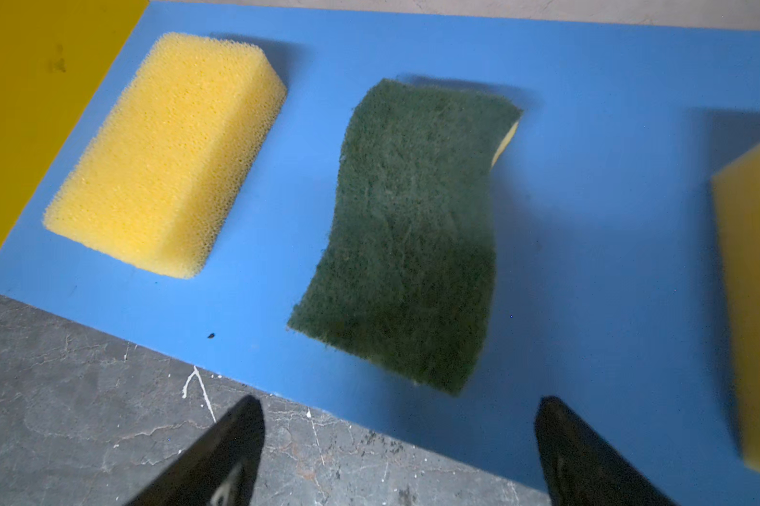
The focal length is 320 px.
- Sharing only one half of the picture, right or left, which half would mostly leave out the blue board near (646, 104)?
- Left.
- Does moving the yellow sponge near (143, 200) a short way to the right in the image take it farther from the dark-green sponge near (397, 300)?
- No.
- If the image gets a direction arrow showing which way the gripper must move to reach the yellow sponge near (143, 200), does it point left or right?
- Left.
